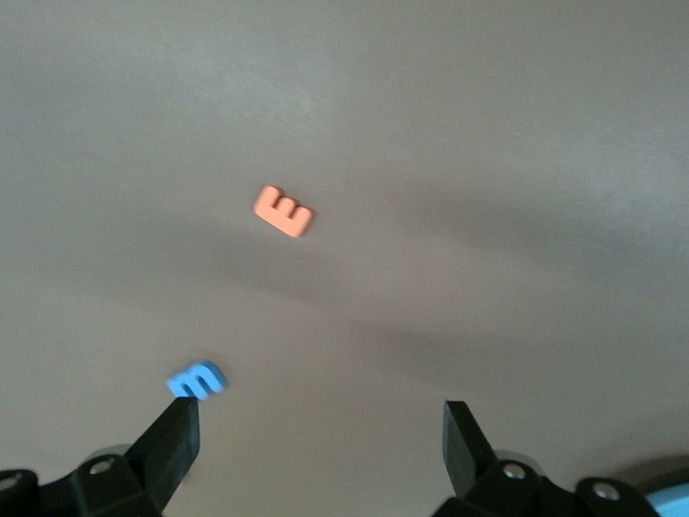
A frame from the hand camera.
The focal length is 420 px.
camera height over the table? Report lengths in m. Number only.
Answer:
0.258
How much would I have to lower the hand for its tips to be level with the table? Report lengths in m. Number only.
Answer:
0.117
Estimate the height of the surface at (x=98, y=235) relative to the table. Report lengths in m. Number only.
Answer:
0.000
